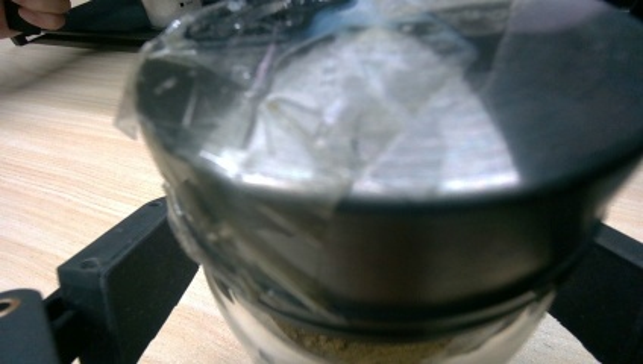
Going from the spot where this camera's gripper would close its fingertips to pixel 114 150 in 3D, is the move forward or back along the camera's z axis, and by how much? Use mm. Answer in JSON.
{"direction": "forward", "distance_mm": 109}

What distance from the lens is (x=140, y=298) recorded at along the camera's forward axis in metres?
0.064

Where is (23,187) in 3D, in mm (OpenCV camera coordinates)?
(-184, 4, 203)

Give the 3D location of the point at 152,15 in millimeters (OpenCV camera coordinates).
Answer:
(-183, -180, 356)

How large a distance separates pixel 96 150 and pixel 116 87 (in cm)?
9.7

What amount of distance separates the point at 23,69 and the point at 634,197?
508 mm

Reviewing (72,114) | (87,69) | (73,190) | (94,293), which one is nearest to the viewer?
(94,293)

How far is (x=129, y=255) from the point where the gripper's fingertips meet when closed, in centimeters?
6.9

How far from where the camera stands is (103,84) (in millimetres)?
298

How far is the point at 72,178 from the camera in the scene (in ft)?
0.671

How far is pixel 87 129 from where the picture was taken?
0.801 feet

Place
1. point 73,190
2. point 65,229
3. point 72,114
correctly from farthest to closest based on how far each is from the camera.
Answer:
point 72,114 → point 73,190 → point 65,229

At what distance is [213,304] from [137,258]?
84mm

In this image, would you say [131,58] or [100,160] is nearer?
[100,160]

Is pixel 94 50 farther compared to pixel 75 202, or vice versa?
pixel 94 50

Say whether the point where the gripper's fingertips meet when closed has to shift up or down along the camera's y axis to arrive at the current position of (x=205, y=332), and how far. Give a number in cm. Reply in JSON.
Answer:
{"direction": "down", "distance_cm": 5.3}

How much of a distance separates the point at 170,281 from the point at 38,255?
14.1cm

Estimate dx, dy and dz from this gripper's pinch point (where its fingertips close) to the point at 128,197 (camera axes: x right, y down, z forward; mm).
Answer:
(-119, 3, 76)

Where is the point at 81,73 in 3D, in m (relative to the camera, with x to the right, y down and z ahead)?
(-0.233, -0.105, 0.318)

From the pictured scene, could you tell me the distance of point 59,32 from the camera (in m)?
0.376

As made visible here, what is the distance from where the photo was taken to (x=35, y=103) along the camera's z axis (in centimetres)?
28.0

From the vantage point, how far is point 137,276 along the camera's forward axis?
6.2 centimetres

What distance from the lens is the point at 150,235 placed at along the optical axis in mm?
66

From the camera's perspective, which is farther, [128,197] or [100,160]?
[100,160]

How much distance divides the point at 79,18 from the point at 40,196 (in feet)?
1.010

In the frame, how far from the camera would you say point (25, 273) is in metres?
0.157

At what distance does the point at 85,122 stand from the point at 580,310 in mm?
308
